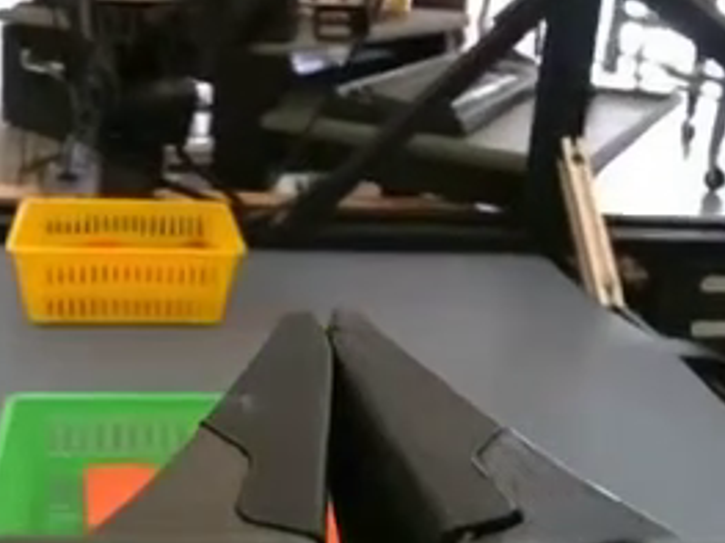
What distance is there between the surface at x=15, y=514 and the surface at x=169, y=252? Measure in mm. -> 258 mm
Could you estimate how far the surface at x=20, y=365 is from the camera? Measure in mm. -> 513 mm
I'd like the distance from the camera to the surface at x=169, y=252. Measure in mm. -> 570 mm
